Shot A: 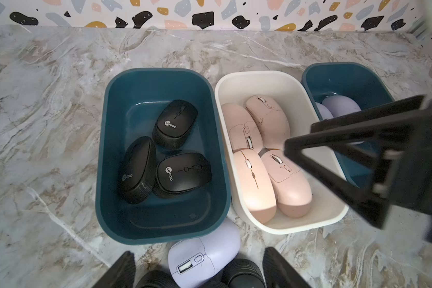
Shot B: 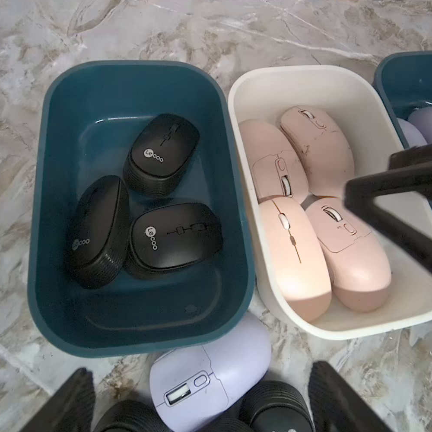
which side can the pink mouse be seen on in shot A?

right

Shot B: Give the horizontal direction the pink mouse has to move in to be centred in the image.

left

